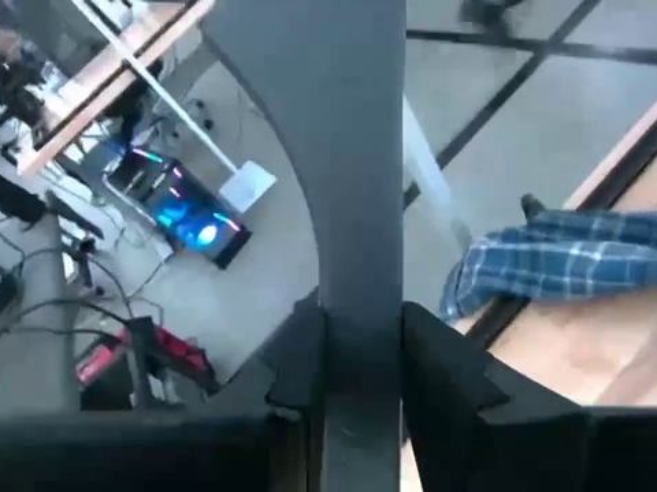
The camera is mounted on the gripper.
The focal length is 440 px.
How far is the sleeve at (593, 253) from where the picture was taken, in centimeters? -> 41.1 cm.
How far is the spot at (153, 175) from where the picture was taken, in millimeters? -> 1901 mm.
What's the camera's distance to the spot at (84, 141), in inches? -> 89.1 in.
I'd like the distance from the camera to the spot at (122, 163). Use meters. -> 2.161 m.
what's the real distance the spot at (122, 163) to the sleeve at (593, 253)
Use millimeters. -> 2197 mm.
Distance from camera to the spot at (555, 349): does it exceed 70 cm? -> No.
